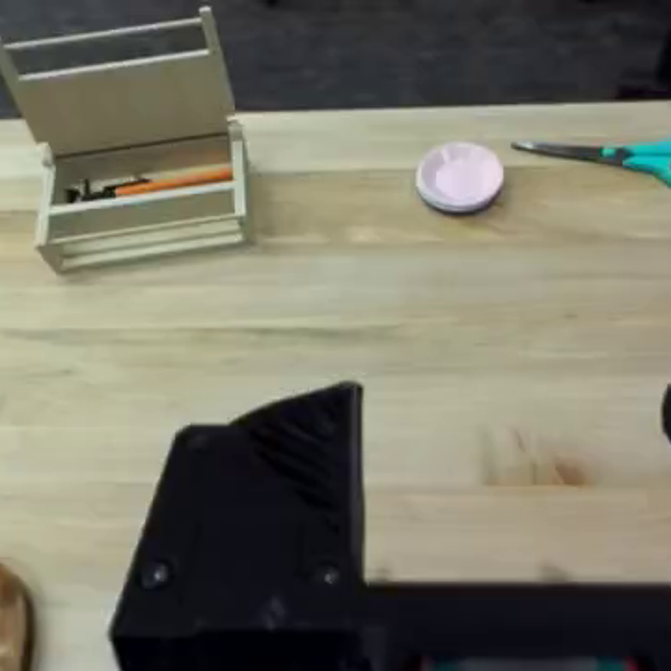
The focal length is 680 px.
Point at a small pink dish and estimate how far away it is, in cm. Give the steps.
Location: (457, 176)
Endpoints: (416, 178), (502, 178)
Size in pixels = 502 − 416 = 86 px
True size ≈ 7.9 cm
Depth = focal length × true size ÷ size in pixels = 680 × 7.9 ÷ 86 = 62.5 cm
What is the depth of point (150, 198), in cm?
61.1
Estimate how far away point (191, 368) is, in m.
0.558
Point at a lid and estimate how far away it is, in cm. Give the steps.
Location: (142, 101)
Endpoints: (16, 99), (224, 69)
Size in pixels = √((224 − 16)² + (99 − 69)²) = 210 px
True size ≈ 18.8 cm
Depth = focal length × true size ÷ size in pixels = 680 × 18.8 ÷ 210 = 60.9 cm
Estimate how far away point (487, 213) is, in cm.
62.0
